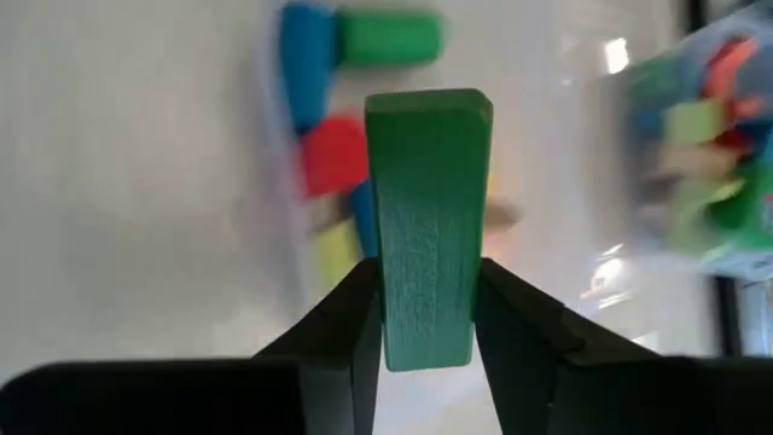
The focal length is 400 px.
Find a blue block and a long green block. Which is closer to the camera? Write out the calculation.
Blue block: pixel (307, 34), depth: about 18.7 cm
Long green block: pixel (428, 126), depth: about 7.6 cm
Compare the depths: 7.6 < 18.7
Closer to the camera: long green block
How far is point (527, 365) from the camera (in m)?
0.071
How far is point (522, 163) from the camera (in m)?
0.294
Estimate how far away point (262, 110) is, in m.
0.210
